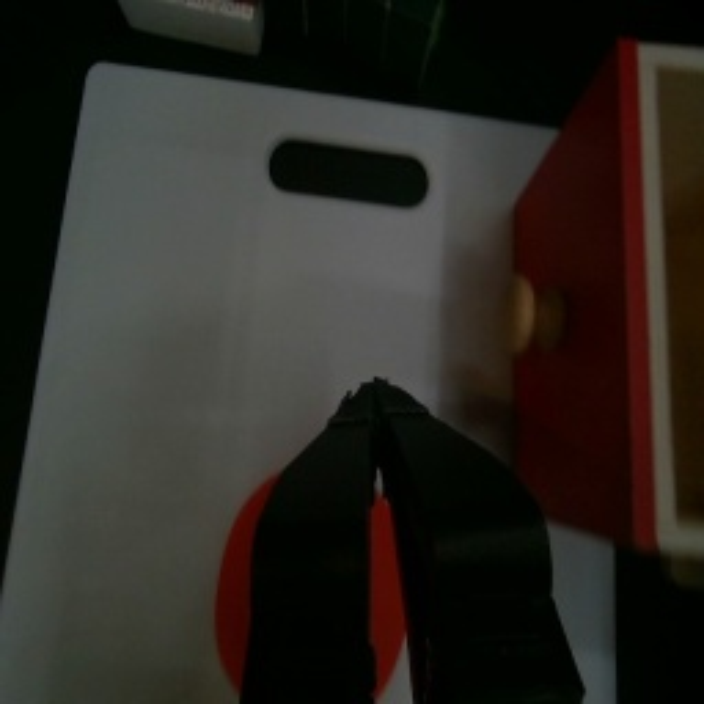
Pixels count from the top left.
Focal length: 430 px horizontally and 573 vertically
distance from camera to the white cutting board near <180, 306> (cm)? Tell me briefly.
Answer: I'd say 22.0 cm.
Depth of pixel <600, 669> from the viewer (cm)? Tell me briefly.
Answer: Somewhere near 20.2 cm.
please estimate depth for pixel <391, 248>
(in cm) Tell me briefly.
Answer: 22.8 cm, roughly.
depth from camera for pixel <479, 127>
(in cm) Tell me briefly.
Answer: Around 24.2 cm.
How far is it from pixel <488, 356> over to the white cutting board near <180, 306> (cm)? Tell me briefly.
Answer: Just about 15.9 cm.
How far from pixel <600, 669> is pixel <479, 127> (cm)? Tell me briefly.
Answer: About 21.6 cm.
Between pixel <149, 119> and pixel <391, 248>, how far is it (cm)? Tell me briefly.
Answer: ~14.2 cm
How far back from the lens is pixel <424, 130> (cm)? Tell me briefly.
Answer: Depth: 24.0 cm.
